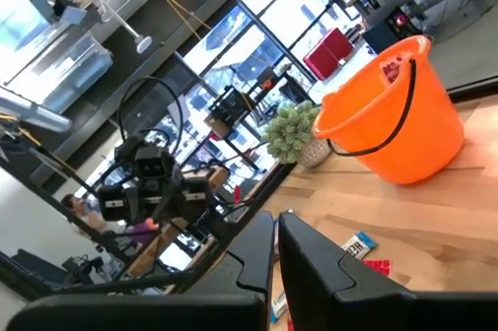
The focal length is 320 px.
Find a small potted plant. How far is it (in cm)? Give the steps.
Location: (294, 147)
Edge pixels: (287, 106), (301, 164)
Span in the image = √((301 - 287)² + (164 - 106)²) = 60 px
True span ≈ 12.7 cm
Distance = focal length × true span / span in the image = 320 × 12.7 / 60 = 67.7 cm
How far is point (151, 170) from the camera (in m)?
0.544
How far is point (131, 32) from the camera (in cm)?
439.0
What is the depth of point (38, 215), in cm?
368.7
